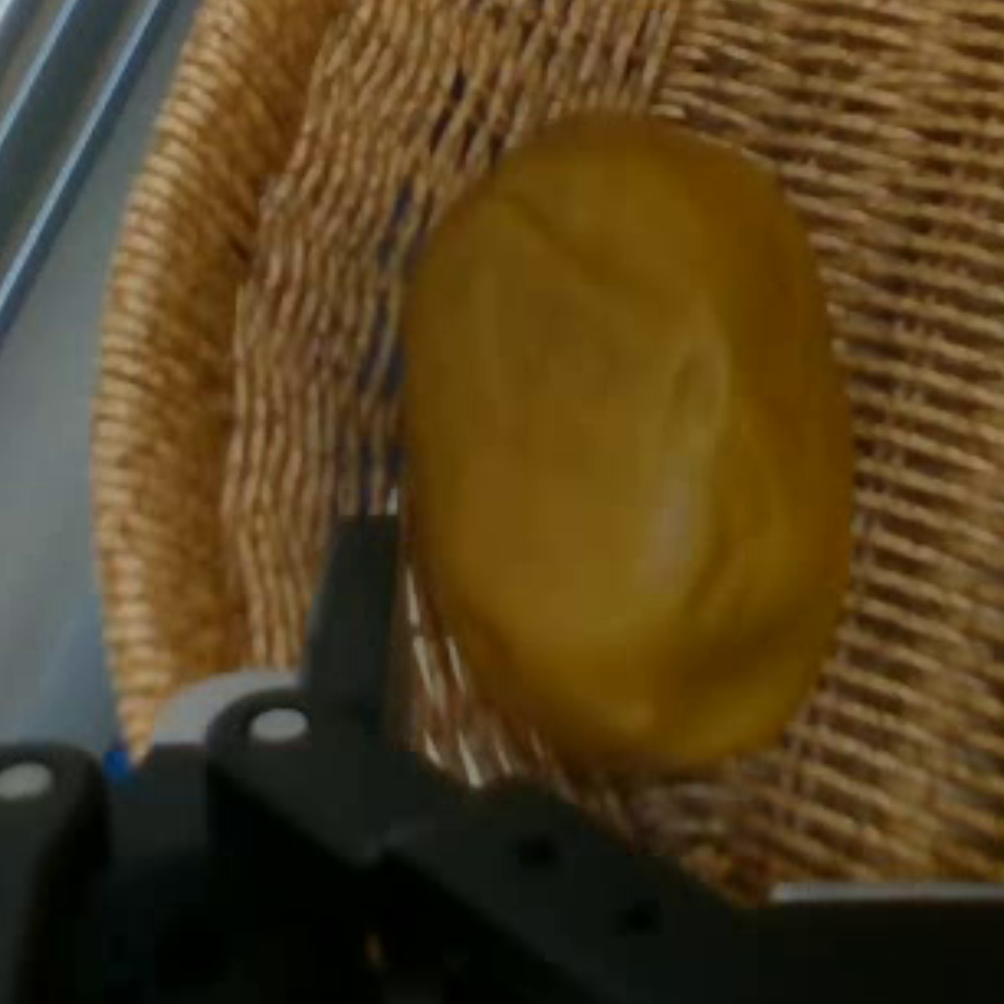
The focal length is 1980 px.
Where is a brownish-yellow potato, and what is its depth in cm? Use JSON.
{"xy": [634, 424], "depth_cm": 24.6}
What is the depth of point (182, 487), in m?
0.256
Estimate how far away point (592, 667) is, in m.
0.242
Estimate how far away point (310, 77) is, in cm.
28.6
